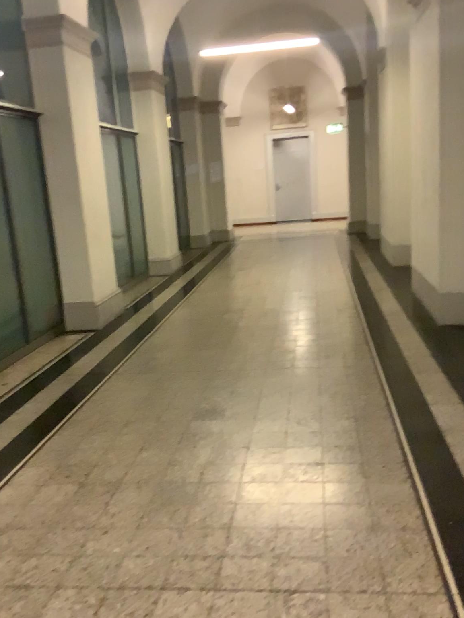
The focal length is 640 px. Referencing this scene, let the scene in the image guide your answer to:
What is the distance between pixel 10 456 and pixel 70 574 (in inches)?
50.1

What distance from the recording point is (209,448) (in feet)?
11.5

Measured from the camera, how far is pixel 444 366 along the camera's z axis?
453 cm

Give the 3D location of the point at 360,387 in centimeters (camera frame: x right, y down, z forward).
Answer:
(86, 53, 429)

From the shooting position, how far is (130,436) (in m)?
3.75

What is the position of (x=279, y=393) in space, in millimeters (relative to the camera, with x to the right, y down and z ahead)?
(314, 569, 4293)

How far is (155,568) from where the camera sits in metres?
2.47

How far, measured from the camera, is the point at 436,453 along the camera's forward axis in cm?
326

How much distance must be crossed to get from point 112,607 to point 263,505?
85cm

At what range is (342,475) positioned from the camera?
3.11m

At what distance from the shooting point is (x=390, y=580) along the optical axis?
2.30 metres

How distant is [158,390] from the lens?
452 cm

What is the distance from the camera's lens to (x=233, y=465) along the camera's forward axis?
3.28 meters

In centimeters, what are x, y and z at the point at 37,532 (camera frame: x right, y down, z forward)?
(-85, 97, 278)
